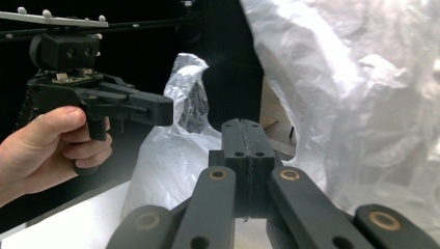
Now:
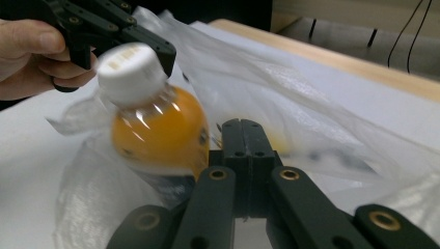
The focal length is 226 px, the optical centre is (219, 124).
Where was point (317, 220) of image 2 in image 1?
on the gripper
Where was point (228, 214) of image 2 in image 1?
on the gripper
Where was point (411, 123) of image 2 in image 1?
out of view
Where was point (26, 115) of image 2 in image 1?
[50, 236]
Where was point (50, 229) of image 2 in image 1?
out of view
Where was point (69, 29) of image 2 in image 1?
moved
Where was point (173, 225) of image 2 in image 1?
on the gripper
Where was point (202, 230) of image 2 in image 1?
on the gripper
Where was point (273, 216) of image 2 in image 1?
on the gripper
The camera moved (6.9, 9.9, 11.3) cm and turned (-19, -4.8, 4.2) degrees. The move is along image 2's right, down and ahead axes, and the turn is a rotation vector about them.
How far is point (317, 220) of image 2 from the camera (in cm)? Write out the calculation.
Match in image 1: it moves with the camera, so can't triangulate
Depth by eye ~ 5.1 cm
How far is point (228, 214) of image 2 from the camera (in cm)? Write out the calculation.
Match in image 1: it moves with the camera, so can't triangulate
Depth by eye ~ 5.4 cm
